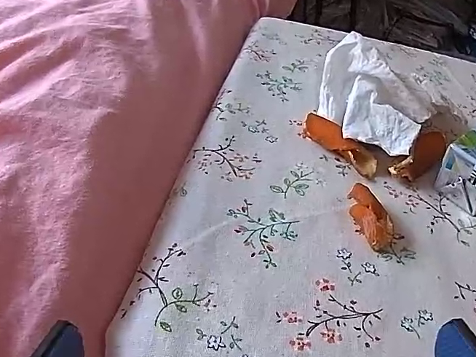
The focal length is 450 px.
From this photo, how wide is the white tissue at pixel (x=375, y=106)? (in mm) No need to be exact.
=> 64 mm
